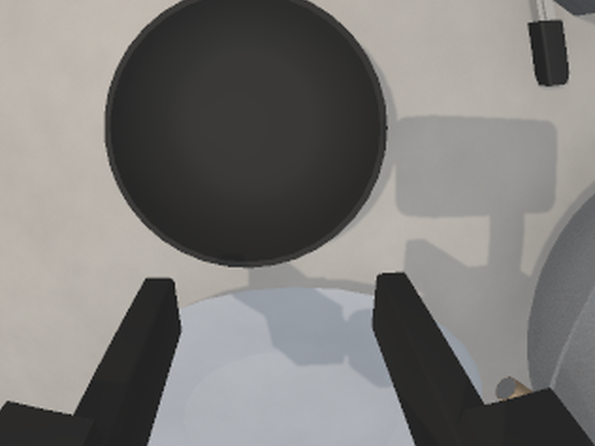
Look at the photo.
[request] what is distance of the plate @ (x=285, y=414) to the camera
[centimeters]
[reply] approx. 25.3 cm
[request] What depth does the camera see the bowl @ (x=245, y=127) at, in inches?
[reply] approx. 7.4 in
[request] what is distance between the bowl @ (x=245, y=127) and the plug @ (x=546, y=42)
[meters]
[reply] approx. 0.162 m
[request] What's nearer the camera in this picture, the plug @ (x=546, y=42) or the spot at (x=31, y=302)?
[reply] the plug @ (x=546, y=42)
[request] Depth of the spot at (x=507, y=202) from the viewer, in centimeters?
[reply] approx. 21.1 cm
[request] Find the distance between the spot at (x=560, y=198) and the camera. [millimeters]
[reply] approx. 213 mm
